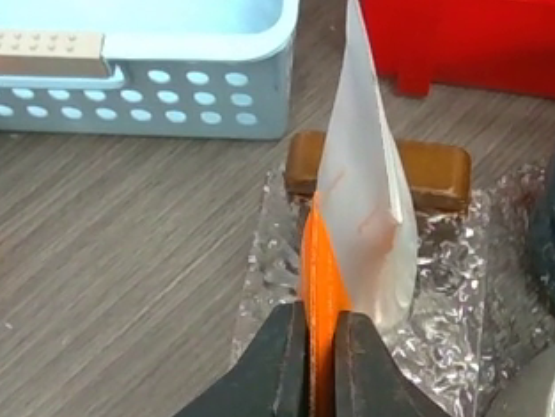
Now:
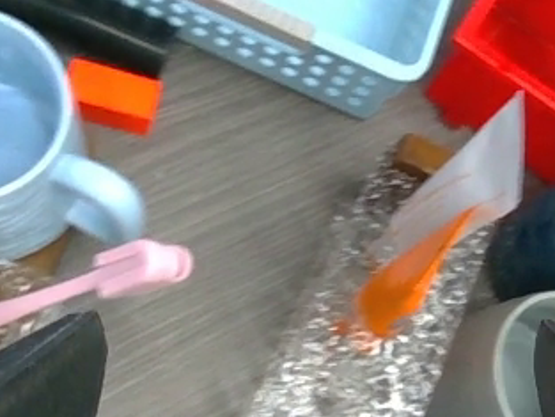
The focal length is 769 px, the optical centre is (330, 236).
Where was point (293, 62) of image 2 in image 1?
[132, 99]
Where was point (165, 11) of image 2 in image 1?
out of view
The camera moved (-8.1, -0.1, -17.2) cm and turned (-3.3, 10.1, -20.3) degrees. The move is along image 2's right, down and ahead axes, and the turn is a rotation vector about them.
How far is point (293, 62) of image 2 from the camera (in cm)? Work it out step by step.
In image 1: (132, 99)
Lens distortion: small
Corrected for the turn = (132, 99) rotated by (3.3, -10.1, 20.3) degrees = (52, -46)
Disparity in x = 52 − 293 = -241 px
Pixels from centre = 52 − 330 = -278 px
Depth = (focal length × move right − pixels from centre × move ahead) / disparity = (769 × (-8.1) − (-278) × (-17.2)) / (-241) = (-6228.9 − 4781.6) / (-241) = -11010.5 / (-241) = 45.7 cm
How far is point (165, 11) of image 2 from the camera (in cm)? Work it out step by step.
In image 1: out of view, so can't triangulate
Depth ≈ 45.2 cm
